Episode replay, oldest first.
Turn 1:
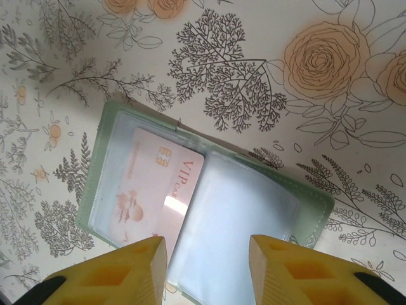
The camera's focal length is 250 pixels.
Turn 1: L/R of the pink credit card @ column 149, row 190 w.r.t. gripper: left
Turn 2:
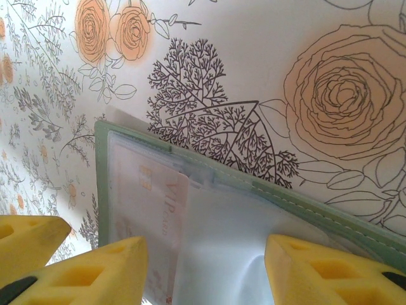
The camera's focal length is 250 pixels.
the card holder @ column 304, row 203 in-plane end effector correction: right by 0.033 metres and up by 0.020 metres
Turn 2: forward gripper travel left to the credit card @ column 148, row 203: 0.037 metres
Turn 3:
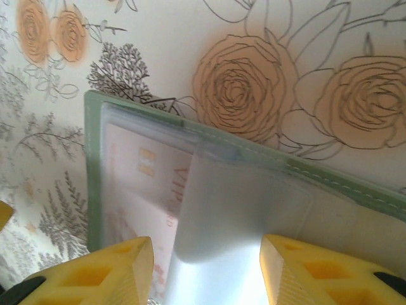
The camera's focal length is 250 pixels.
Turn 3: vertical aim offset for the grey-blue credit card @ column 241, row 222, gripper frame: up by 0.009 metres
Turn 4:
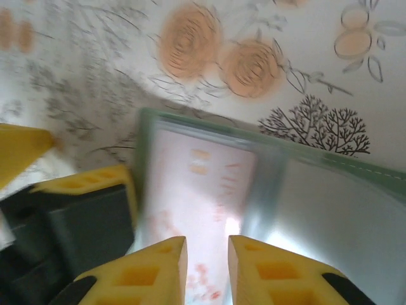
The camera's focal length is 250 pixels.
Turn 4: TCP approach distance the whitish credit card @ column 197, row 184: 0.041 metres
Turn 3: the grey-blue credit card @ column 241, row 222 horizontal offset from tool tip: right by 0.013 metres
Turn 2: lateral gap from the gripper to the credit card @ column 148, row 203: left by 0.030 metres
